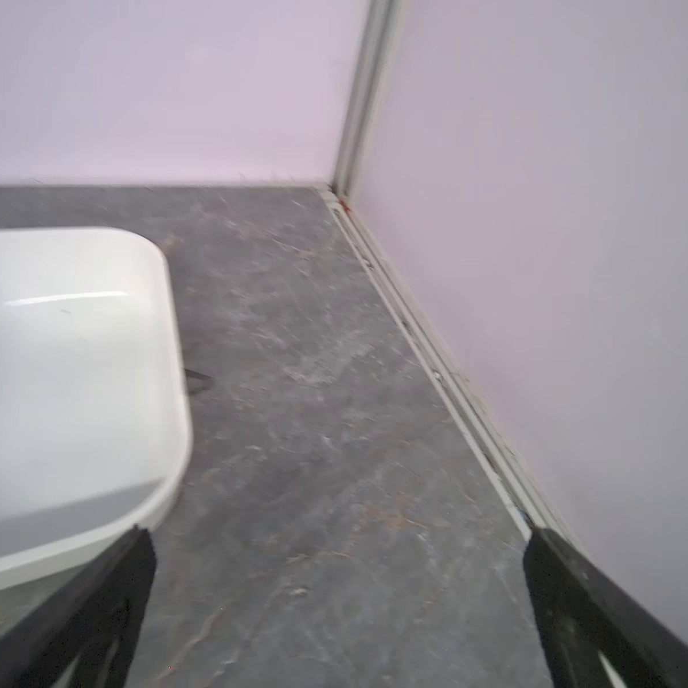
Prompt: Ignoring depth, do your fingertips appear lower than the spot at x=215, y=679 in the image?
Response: No.

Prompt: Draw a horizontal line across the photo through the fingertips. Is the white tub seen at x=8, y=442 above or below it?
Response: The white tub seen at x=8, y=442 appears above the fingertips in the photo.

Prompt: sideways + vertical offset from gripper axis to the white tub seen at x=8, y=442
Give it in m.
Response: You'd move 0.222 m left and 0.094 m down.

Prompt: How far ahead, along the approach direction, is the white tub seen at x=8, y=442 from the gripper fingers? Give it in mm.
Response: 143 mm ahead.

